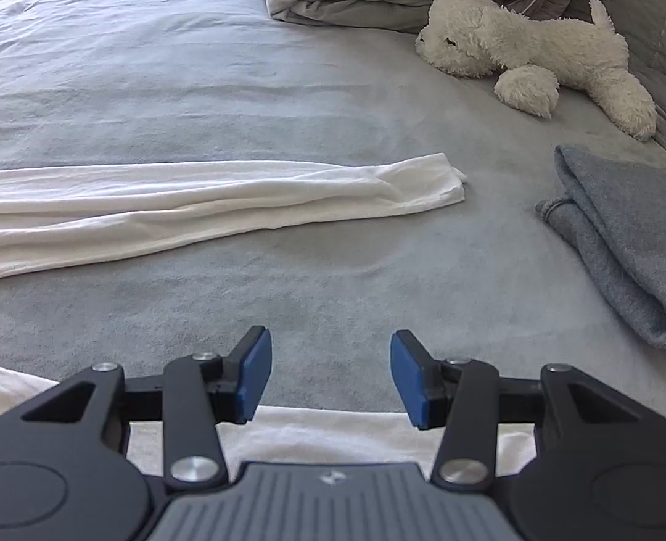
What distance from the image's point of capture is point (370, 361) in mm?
229

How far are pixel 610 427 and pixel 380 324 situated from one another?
18.3cm

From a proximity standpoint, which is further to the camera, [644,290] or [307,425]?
[644,290]

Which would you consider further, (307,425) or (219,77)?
(219,77)

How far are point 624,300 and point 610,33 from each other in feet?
1.388

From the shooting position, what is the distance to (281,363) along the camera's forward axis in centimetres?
22.1

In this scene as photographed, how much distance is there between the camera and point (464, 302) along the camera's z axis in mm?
268

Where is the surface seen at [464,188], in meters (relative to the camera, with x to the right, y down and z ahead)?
(0.104, -0.063, 0.348)

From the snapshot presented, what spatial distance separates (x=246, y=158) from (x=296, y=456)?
22.8 cm

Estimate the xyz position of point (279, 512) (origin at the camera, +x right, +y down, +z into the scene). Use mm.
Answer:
(-7, 32, 54)

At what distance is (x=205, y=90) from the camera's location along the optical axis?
1.313 feet

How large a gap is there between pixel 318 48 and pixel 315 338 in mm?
406

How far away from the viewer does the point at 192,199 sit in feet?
0.960

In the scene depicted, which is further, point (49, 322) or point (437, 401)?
point (49, 322)

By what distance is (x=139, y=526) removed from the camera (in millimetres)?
49

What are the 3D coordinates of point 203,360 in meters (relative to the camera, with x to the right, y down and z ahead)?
(-0.029, 0.021, 0.100)

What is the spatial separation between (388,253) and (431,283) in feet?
0.113

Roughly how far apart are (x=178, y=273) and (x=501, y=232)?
0.221 m

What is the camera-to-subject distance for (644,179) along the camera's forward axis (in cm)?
31.5

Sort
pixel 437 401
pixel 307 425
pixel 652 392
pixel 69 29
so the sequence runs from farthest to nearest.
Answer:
pixel 69 29 → pixel 652 392 → pixel 307 425 → pixel 437 401

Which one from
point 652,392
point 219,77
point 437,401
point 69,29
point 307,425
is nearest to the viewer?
point 437,401

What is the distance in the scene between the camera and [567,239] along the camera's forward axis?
31.5 cm

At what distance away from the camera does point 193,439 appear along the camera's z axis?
70mm
